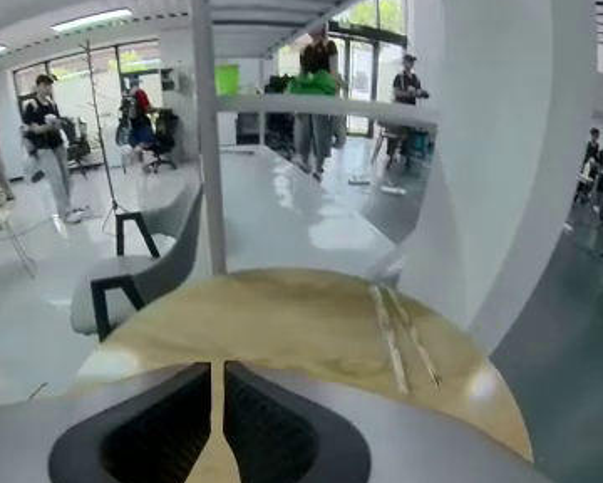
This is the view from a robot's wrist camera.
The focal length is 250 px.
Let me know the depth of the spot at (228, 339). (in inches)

about 13.6 in

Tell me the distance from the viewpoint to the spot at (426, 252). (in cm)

about 57.8 cm

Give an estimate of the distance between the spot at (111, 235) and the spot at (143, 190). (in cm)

about 123.5 cm

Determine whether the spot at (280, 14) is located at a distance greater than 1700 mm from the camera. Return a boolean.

false

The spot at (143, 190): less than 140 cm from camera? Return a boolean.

false

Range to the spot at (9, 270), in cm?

about 115.5 cm

